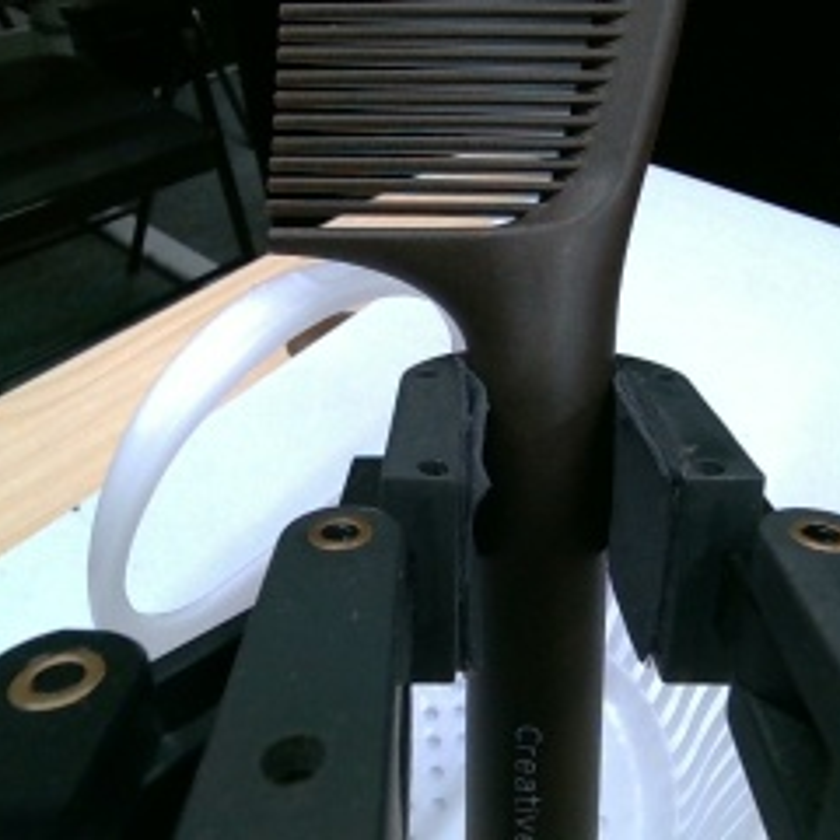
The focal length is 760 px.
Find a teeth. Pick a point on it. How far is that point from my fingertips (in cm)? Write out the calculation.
Where the fingertips would meet: pixel (551, 471), depth ≈ 11.4 cm
Teeth: pixel (439, 96), depth ≈ 9.5 cm
Forward = object depth - fingertip depth = 9.5 - 11.4 = -1.9 cm
Right of the fingertips ≈ -1.6 cm
Down from the fingertips ≈ -4.8 cm
Distance = √(forward² + right² + down²) = √((-1.9)² + (-1.6)² + (-4.8)²) = 5.4 cm
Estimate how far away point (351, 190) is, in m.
0.097
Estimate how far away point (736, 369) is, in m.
0.346
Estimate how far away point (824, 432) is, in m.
0.318
